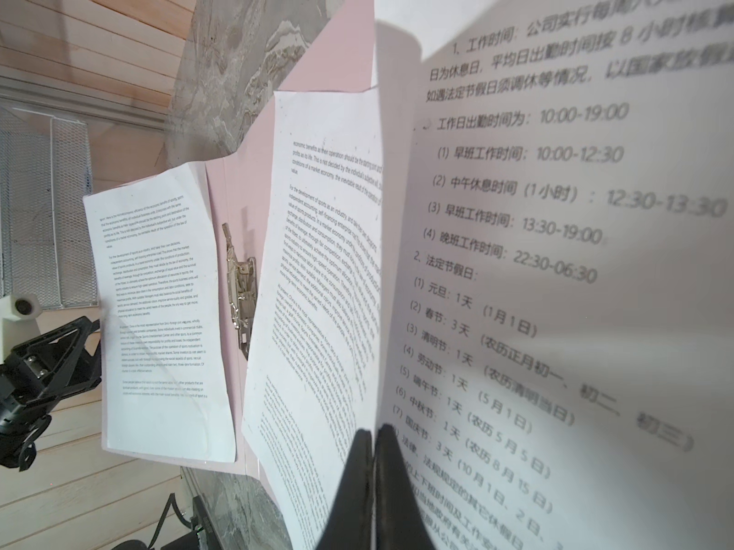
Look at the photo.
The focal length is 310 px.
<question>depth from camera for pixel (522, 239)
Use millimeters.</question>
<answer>roughly 95 millimeters</answer>
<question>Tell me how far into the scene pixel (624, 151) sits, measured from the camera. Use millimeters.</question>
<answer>roughly 75 millimeters</answer>
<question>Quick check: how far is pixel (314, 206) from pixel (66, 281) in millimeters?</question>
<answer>roughly 656 millimeters</answer>
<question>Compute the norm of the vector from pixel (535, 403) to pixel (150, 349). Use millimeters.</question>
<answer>roughly 419 millimeters</answer>
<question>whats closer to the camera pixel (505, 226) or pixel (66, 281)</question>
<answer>pixel (505, 226)</answer>
